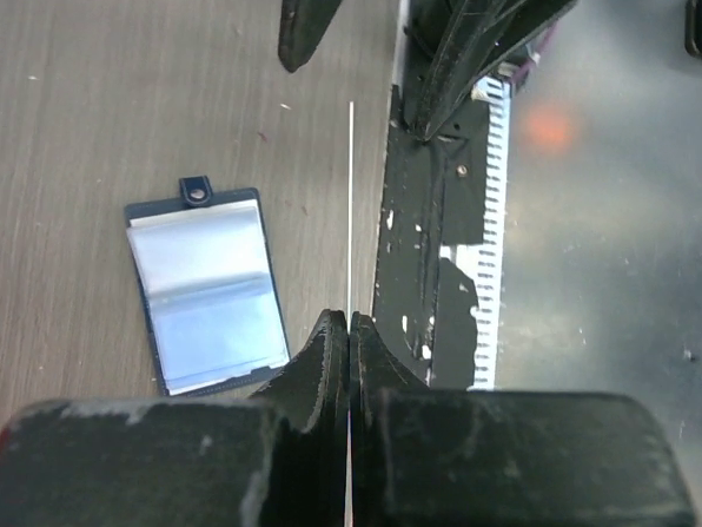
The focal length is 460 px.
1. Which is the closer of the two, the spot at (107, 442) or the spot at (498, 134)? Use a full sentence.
The spot at (107, 442) and the spot at (498, 134) differ in depth, and the closer of them is the spot at (107, 442).
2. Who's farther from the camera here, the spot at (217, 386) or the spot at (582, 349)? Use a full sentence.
Looking at the spot at (217, 386) and the spot at (582, 349), the one further back is the spot at (582, 349).
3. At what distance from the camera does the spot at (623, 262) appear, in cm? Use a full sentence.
As far as I can tell, the spot at (623, 262) is 49.1 cm from the camera.
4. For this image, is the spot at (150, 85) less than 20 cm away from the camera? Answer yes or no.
No.
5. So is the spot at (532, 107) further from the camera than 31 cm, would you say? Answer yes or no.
Yes.
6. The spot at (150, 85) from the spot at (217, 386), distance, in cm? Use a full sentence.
The Euclidean distance from the spot at (150, 85) to the spot at (217, 386) measures 24.9 cm.
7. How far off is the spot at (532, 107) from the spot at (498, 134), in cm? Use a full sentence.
Taking depth into account, the spot at (498, 134) and the spot at (532, 107) are 5.5 cm apart.
